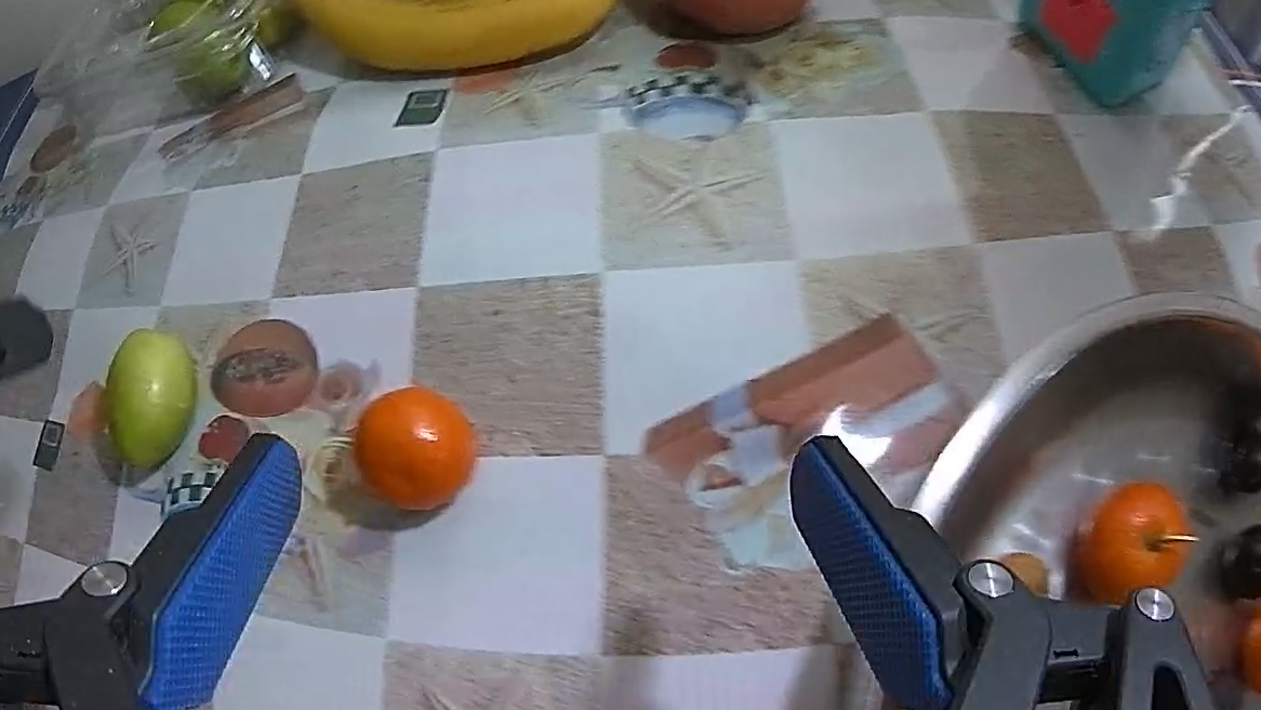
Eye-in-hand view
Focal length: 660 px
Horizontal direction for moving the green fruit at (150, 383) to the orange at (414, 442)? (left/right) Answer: Right.
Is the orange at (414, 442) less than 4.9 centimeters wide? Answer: Yes.
